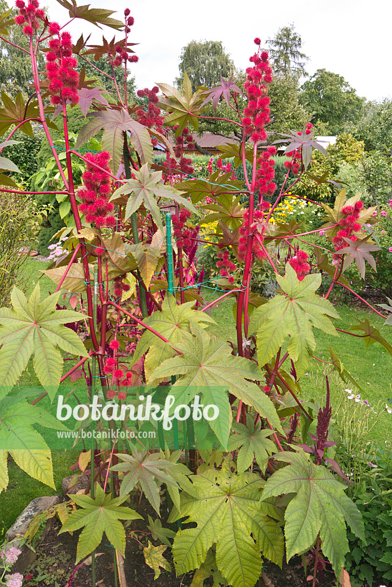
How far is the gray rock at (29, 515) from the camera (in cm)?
179.0
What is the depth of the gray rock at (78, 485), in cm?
187.3
